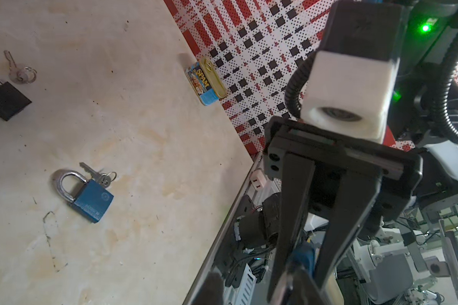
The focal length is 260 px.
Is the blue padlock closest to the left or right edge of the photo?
left
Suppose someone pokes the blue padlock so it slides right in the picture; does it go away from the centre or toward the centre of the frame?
toward the centre
